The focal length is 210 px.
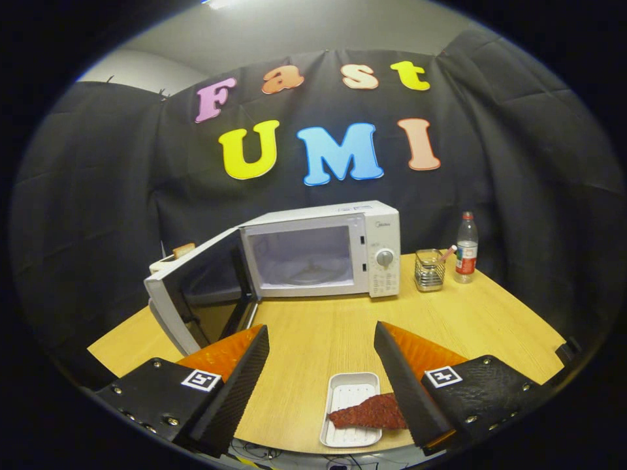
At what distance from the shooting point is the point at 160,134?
2.794ft

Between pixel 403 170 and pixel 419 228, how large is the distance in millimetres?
306

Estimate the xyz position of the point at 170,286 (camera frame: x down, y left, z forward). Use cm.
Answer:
(7.0, 17.5, 21.2)

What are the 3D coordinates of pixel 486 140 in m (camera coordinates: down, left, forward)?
(-0.480, -0.732, 0.595)

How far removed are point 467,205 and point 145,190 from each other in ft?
5.14

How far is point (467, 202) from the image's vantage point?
77.7cm

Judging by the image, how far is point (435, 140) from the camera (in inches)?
30.63

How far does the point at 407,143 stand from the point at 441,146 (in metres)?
0.17

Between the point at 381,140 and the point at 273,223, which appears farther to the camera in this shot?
the point at 381,140

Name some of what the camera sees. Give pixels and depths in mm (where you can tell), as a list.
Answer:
- wooden table (485, 320): 301 mm
- plastic bottle (466, 248): 458 mm
- white tray (349, 398): 224 mm
- wire-mesh holder (430, 269)
- microwave (322, 248)

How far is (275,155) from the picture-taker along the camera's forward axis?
0.89 meters

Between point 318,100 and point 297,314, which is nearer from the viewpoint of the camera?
point 297,314

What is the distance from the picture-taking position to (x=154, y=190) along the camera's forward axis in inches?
35.05

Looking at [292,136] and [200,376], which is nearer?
[200,376]

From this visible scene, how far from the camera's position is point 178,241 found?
38.14 inches

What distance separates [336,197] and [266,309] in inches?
23.89

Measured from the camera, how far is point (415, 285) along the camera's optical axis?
52.0cm

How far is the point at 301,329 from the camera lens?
420 millimetres
